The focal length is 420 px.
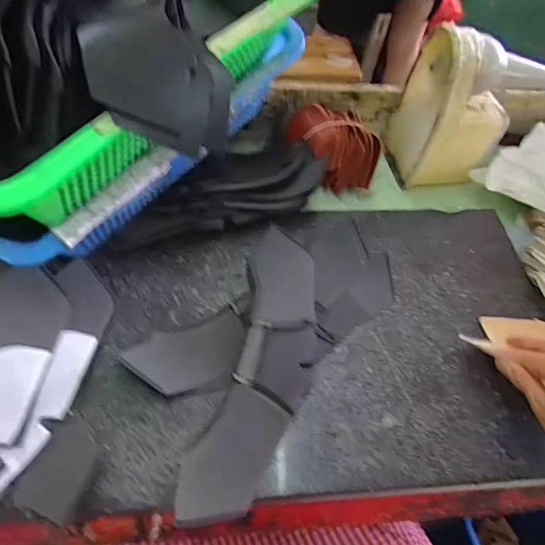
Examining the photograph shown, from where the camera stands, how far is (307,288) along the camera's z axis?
469 millimetres

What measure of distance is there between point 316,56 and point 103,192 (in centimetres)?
110.3

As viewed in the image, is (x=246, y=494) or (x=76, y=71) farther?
(x=246, y=494)

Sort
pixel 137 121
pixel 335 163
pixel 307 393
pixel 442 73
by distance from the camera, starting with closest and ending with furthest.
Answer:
1. pixel 137 121
2. pixel 307 393
3. pixel 442 73
4. pixel 335 163

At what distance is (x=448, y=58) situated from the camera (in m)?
0.506

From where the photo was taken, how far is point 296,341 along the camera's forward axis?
43.4cm

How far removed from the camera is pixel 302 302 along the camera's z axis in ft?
1.503

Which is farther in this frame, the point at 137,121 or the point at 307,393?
the point at 307,393

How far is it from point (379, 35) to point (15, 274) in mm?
1818

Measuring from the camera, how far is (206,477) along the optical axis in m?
0.363

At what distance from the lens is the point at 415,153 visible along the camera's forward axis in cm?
58.6

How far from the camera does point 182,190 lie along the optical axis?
51.9 cm

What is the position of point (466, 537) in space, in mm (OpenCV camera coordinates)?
(292, 398, 626)

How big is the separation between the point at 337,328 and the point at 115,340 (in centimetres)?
23.6

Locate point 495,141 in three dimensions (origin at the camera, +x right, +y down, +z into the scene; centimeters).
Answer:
(31.0, -18.1, 57.8)

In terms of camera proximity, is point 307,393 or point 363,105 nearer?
point 307,393

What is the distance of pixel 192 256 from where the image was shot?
49.9 centimetres

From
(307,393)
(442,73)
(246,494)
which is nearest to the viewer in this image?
(246,494)

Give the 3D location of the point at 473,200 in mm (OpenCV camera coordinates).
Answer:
(312, -111, 645)

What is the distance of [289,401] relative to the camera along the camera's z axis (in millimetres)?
404

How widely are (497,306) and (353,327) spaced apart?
18.1 cm

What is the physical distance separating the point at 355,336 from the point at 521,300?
8.50 inches

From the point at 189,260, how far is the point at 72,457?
233 millimetres
